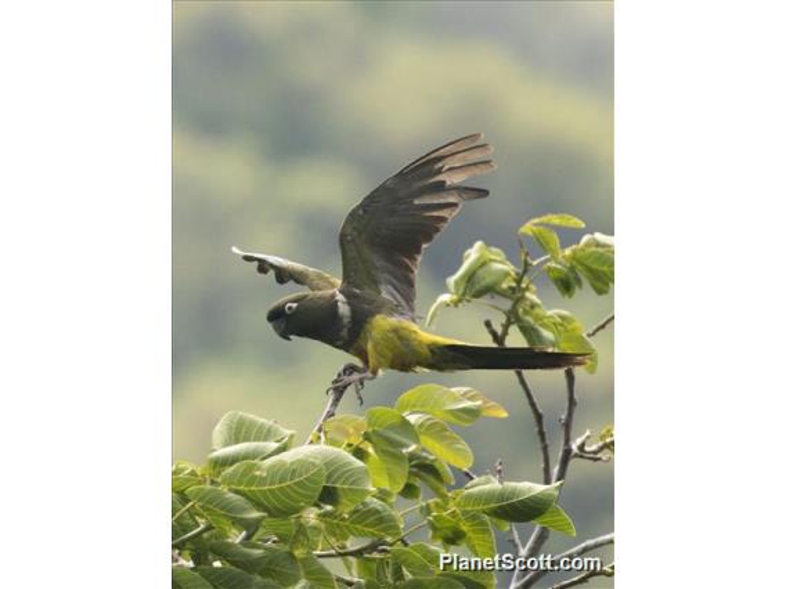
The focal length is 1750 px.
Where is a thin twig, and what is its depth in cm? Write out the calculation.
Pixel: (530, 404)
Edge pixels: (487, 320), (550, 483)
Size in the image = √((550 − 487)² + (483 − 320)²) = 175 px
True size ≈ 23.0 cm
Distance = focal length × true size ÷ size in the image = 1750 × 23.0 ÷ 175 = 230.0 cm
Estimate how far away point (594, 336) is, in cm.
232.6
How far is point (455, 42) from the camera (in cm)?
239.4
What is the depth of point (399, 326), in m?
2.407
